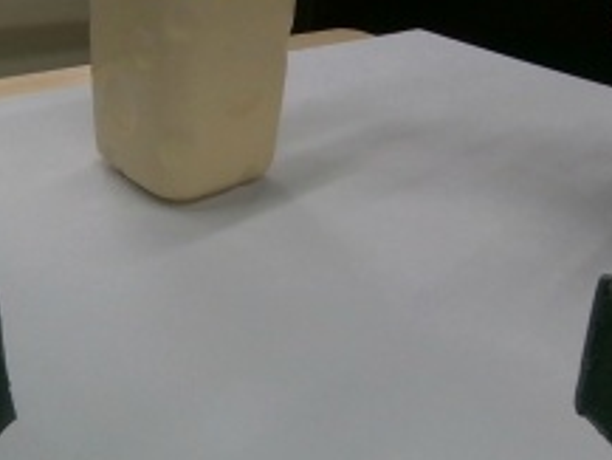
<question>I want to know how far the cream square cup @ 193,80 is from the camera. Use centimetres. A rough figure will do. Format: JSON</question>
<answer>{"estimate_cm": 28}</answer>
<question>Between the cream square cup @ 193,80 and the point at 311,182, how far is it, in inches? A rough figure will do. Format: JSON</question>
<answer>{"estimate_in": 4}</answer>
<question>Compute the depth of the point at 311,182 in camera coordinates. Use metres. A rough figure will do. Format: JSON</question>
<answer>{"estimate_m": 0.36}</answer>
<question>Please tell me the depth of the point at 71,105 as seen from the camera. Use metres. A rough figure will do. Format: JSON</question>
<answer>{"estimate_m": 0.41}</answer>
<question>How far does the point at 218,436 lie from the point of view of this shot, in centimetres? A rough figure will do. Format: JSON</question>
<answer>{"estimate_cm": 19}</answer>
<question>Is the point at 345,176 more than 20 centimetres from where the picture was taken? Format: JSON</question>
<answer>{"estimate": true}</answer>
